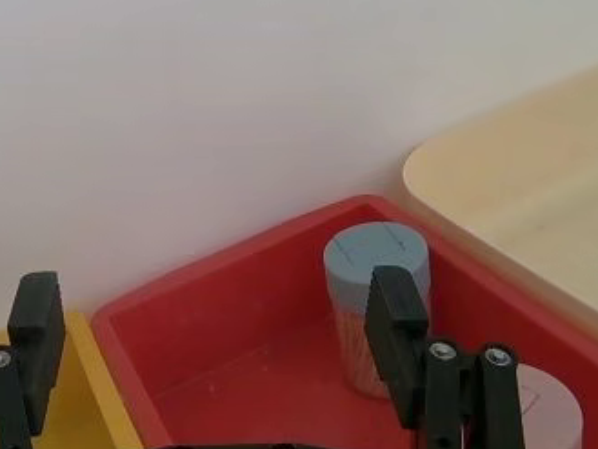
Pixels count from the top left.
[request] What is the true 3D distance from pixel column 460, row 95 to pixel column 542, row 153, in centimetres?
[reply] ~8.8cm
[request] Is pixel column 246, row 222 in excess of 100cm from the lens? Yes or no?
[reply] no
[request] Say the depth of pixel column 29, row 297. (in centimetres)
[reply] ~15.7cm
[request] Say the depth of pixel column 440, row 262. (in centimetres)
[reply] ~38.3cm
[request] Depth estimate for pixel column 44, row 233, please. (in centimetres)
[reply] ~34.9cm
[request] Identify whichever of pixel column 460, row 95 and pixel column 226, row 129 lies farther from the camera.
[reply] pixel column 460, row 95
